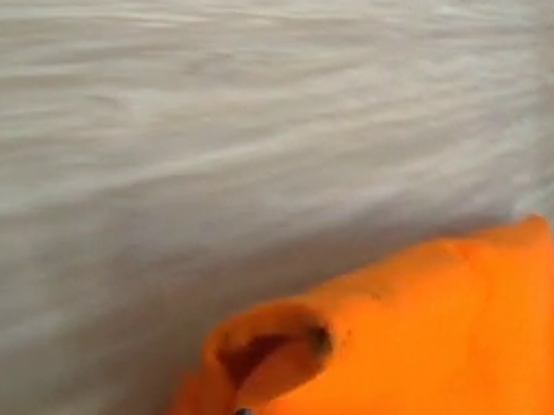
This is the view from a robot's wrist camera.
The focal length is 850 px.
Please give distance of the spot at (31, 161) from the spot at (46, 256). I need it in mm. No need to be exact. 16 millimeters
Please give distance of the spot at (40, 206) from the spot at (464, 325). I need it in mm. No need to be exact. 143 millimeters
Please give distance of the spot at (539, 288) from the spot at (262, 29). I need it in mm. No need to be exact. 163 millimeters
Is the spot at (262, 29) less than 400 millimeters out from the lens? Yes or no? yes
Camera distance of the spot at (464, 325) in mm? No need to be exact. 250 millimeters
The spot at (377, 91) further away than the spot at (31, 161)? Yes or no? yes
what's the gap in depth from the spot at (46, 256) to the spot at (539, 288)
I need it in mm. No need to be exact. 160 millimeters
